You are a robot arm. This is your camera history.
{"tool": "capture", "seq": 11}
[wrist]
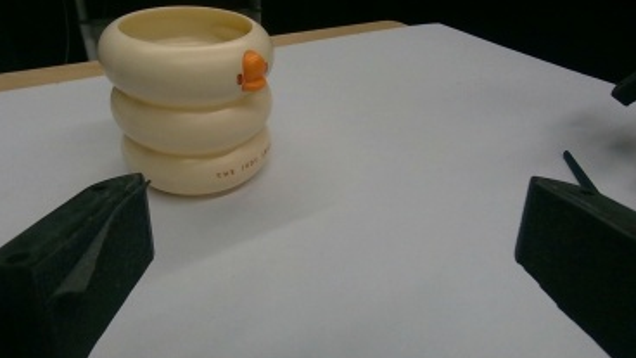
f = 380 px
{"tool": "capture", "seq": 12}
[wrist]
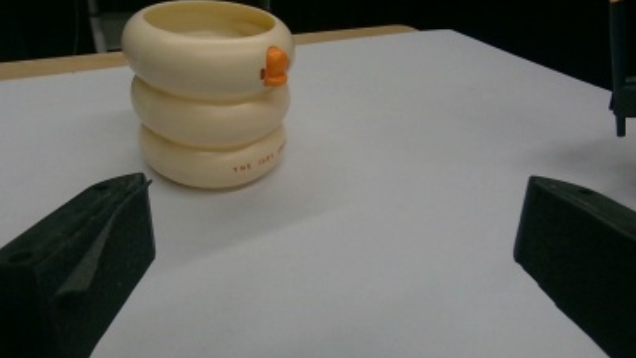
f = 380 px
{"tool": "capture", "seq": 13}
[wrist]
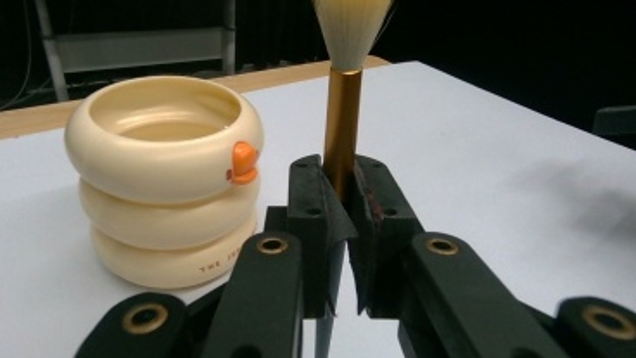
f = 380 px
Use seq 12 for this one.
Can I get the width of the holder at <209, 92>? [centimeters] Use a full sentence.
The estimated width of the holder at <209, 92> is 10 cm.
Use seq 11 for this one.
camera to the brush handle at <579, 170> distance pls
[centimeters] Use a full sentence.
Seen from the camera, the brush handle at <579, 170> lies at a depth of 31 cm.
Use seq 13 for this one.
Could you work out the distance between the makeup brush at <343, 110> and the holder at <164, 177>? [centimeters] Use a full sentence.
The real-world distance between the makeup brush at <343, 110> and the holder at <164, 177> is approximately 11 cm.
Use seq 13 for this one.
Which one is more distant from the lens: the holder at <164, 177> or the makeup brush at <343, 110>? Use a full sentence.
As for the holder at <164, 177> and the makeup brush at <343, 110>, the farther away is the holder.
